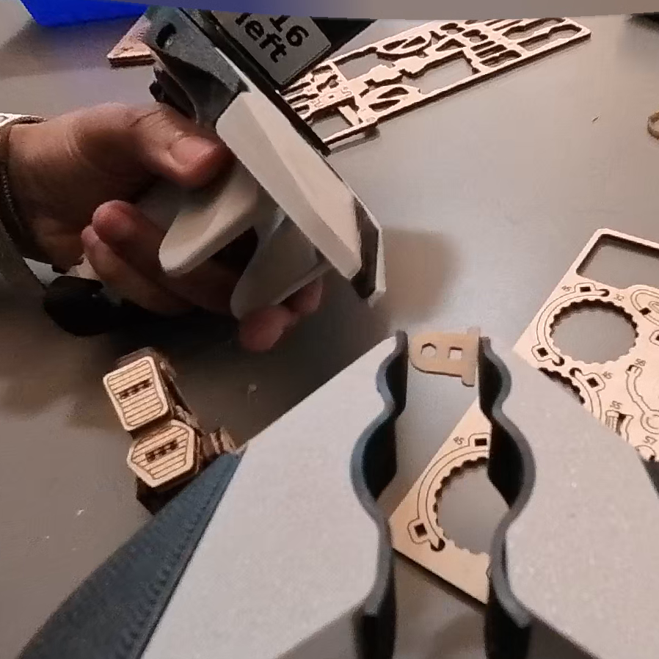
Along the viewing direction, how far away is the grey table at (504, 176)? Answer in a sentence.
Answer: From the viewpoint of this photo, the grey table at (504, 176) is 11.6 in away.
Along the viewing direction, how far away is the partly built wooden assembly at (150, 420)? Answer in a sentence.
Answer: From the viewpoint of this photo, the partly built wooden assembly at (150, 420) is 7.1 in away.
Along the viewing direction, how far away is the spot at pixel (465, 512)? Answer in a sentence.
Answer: From the viewpoint of this photo, the spot at pixel (465, 512) is 7.1 in away.
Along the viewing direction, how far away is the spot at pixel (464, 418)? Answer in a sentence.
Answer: From the viewpoint of this photo, the spot at pixel (464, 418) is 7.9 in away.
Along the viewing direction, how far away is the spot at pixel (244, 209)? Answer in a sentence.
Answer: From the viewpoint of this photo, the spot at pixel (244, 209) is 7.2 in away.
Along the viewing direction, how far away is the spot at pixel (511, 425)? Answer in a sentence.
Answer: From the viewpoint of this photo, the spot at pixel (511, 425) is 3.8 in away.
